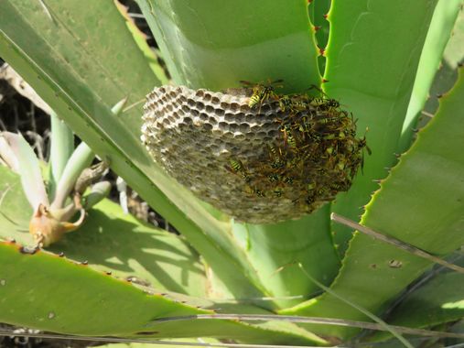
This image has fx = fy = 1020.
In this photo, of the thick succulent leaf at (290,252) and the wasp at (262,92), the one closer to the camera is the wasp.
In real life, the wasp at (262,92) is about 1.6 cm long.
